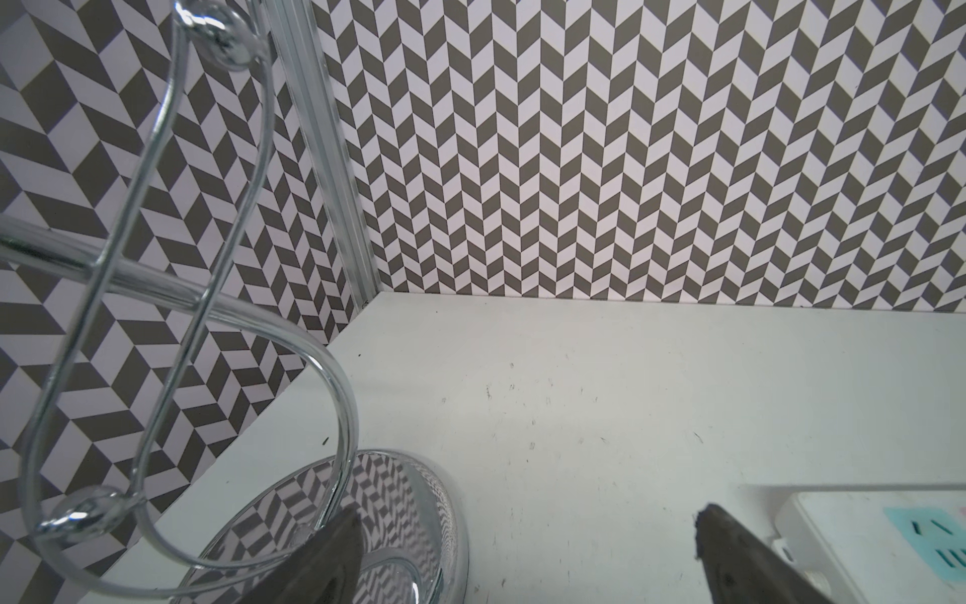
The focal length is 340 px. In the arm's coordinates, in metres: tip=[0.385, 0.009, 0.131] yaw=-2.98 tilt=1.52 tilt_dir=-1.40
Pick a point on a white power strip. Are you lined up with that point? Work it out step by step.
White power strip: pixel (883, 544)
Where the gripper would land if it went straight down: below the picture
Error right in the picture ≈ 0.216 m
Error up in the picture ≈ 0.054 m
Picture right, in the arm's axes = (cos(yaw), sin(yaw)) = (cos(-2.98), sin(-2.98)) = (-0.987, -0.161)
Picture up, in the arm's axes = (-sin(yaw), cos(yaw)) = (0.161, -0.987)
Move = error right × picture right + error up × picture up = 0.216 × (-0.987, -0.161) + 0.054 × (0.161, -0.987) = (-0.204, -0.088) m
Target = tip + move = (0.385, 0.009) + (-0.204, -0.088) = (0.181, -0.079) m
Length of the move = √((-0.204)² + (-0.088)²) = 0.222 m
Lined up (within 0.02 m)? 0.222 ≥ 0.02, so no
